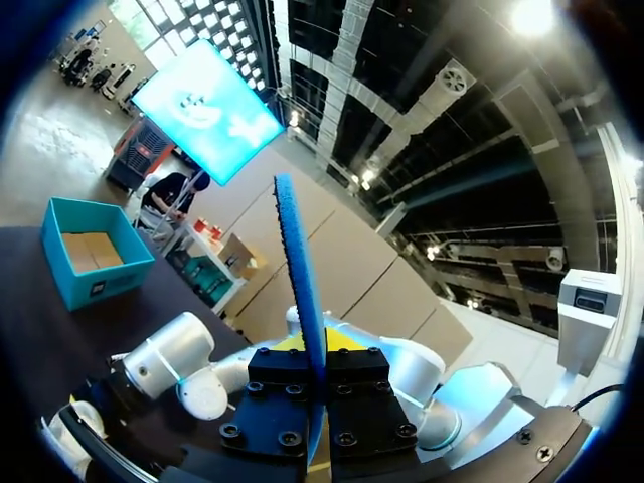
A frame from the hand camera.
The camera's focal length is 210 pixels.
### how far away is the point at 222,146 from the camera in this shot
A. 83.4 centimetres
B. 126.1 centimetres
B

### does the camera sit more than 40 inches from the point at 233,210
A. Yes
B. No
A

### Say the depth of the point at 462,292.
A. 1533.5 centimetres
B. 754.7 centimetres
B

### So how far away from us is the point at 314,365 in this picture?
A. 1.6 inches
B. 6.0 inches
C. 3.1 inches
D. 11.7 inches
C

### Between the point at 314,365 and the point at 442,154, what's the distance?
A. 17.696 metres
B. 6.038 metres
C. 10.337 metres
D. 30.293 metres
B

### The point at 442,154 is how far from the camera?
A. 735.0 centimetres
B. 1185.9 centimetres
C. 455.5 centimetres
C

